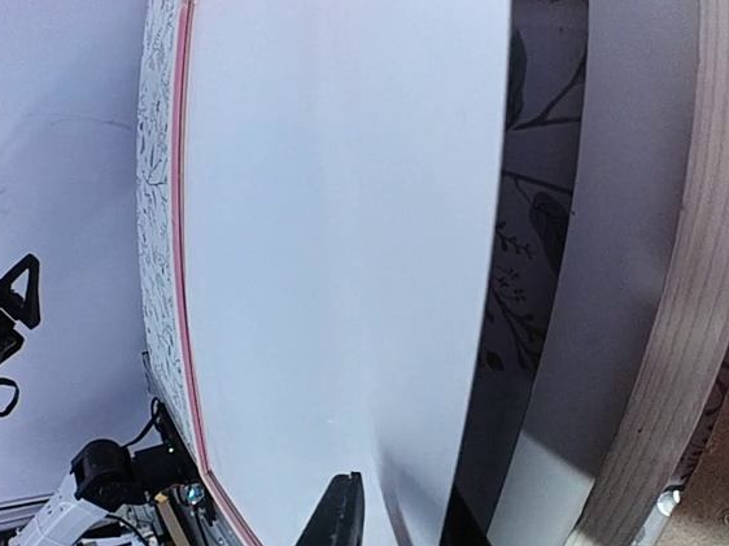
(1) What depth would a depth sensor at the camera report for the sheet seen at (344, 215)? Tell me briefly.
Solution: Approximately 15.5 cm.
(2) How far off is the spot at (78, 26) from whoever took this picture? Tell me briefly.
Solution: 43.8 cm from the camera.
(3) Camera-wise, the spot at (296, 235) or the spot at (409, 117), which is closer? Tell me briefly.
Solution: The spot at (409, 117) is closer.
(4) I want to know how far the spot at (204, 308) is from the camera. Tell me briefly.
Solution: Roughly 30.5 cm.
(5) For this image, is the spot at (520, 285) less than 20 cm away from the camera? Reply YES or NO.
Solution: YES
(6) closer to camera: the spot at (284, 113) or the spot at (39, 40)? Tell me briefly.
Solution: It looks like the spot at (284, 113) is nearer.
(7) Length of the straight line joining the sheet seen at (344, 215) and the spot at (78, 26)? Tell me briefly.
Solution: They're about 55.7 cm apart.
